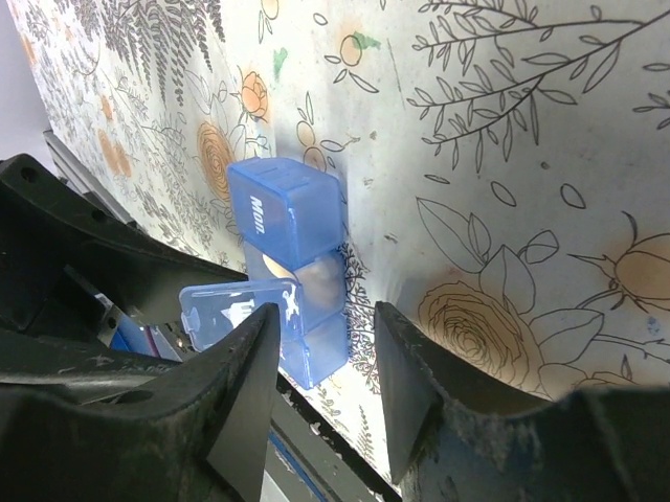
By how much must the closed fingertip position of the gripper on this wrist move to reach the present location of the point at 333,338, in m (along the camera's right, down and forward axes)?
(0.002, 0.013, 0.021)

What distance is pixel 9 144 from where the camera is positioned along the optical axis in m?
0.62

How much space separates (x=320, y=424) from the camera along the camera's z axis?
0.793 feet

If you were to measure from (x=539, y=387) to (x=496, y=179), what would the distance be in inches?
2.17

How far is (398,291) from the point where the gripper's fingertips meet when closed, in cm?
2.4

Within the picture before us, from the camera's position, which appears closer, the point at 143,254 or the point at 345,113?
the point at 345,113

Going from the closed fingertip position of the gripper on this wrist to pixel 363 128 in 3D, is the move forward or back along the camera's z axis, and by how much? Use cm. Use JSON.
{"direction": "back", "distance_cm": 1.8}

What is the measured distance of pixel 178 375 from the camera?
86mm

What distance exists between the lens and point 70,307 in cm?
20.6

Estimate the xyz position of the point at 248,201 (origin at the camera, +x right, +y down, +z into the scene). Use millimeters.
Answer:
(-29, -17, 154)

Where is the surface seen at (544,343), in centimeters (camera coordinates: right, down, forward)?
(5.1, 2.3, 11.0)

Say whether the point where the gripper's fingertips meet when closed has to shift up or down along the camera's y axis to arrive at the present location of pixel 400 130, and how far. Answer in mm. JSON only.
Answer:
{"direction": "up", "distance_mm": 52}

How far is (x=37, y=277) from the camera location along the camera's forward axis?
193mm

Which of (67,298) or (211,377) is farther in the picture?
(67,298)

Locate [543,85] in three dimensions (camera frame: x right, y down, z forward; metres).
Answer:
(0.040, -0.032, 0.088)

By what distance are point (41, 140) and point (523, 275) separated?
73.4 centimetres

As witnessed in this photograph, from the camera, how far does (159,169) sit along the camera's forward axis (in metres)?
0.29

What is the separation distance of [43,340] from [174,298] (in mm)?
61

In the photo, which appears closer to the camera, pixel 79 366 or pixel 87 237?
pixel 79 366

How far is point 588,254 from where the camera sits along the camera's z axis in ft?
0.31

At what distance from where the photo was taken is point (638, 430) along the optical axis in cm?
3.2

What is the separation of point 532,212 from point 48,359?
0.16 meters

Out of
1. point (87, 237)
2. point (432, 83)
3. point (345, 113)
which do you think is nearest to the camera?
point (432, 83)

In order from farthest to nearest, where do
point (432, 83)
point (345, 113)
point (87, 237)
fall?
point (87, 237)
point (345, 113)
point (432, 83)

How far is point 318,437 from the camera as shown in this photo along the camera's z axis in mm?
247

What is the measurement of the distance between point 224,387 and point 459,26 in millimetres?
88
